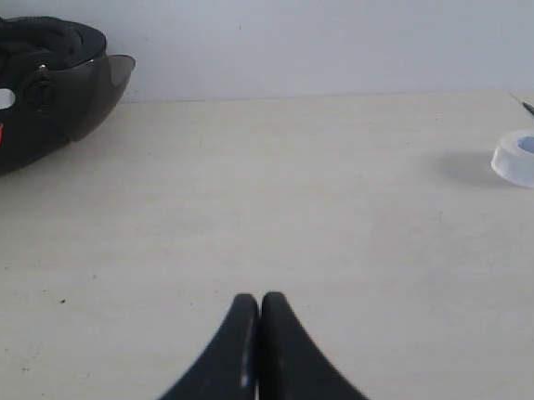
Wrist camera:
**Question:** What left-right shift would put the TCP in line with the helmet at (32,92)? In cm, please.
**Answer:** Left: 21.2 cm.

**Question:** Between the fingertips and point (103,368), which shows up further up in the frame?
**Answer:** The fingertips.

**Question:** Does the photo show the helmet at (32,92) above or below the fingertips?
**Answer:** Above.

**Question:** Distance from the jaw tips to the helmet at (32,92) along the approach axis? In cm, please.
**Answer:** 34.4 cm.

